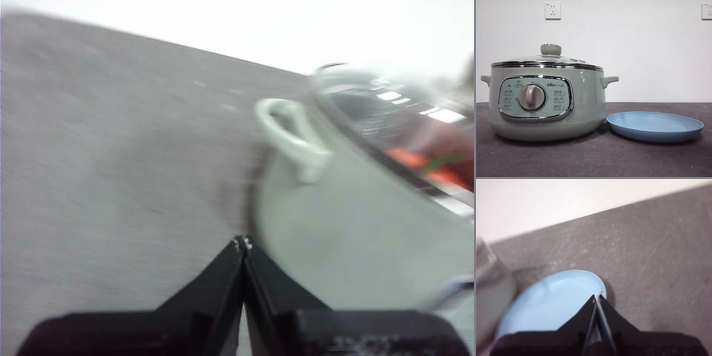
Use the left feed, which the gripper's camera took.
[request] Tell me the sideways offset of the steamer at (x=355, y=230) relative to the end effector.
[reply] 6.6 cm to the right
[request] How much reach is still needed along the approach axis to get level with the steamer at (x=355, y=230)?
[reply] Approx. 5.8 cm
